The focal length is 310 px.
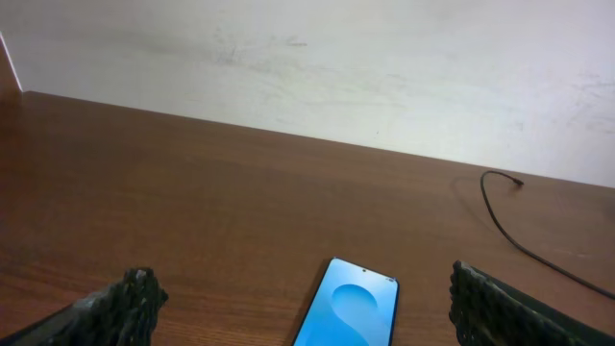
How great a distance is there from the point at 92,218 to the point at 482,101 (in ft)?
2.082

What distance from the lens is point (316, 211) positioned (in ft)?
1.359

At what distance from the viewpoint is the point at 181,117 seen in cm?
60.6

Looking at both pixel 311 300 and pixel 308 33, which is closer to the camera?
pixel 311 300

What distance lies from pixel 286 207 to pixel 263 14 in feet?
1.094

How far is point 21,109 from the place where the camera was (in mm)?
529

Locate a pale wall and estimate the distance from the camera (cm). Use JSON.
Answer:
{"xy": [336, 58], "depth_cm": 55.2}

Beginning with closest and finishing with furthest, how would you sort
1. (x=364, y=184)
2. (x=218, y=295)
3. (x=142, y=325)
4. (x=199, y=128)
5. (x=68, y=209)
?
(x=142, y=325) → (x=218, y=295) → (x=68, y=209) → (x=364, y=184) → (x=199, y=128)

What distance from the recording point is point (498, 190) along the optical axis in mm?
555

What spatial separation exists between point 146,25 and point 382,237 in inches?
20.75

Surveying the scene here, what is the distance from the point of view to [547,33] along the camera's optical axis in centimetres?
51.6

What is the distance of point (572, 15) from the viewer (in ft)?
1.648

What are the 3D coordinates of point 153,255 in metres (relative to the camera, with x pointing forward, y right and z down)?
(0.308, -0.154, 0.081)

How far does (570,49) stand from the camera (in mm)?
526

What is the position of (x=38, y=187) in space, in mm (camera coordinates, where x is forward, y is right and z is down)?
(366, -320, 17)

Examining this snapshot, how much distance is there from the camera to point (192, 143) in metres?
0.521

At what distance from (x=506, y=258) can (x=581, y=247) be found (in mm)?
146

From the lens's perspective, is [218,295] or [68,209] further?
[68,209]
